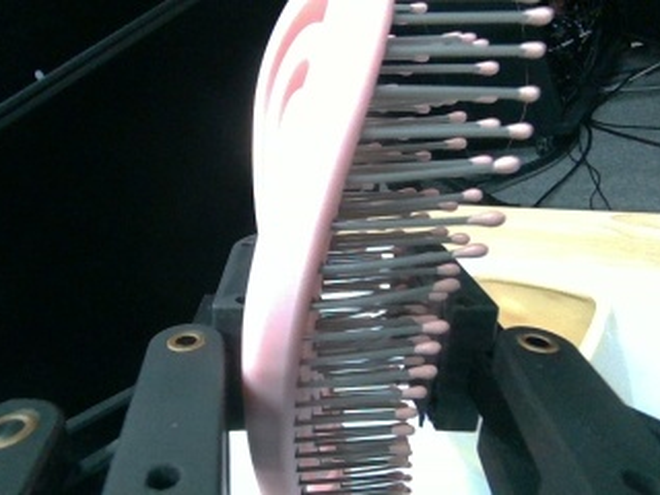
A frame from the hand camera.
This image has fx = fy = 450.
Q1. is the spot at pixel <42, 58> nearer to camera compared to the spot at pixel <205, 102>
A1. Yes.

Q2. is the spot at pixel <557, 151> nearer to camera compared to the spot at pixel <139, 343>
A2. No.

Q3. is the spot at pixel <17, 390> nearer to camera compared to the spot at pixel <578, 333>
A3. No.

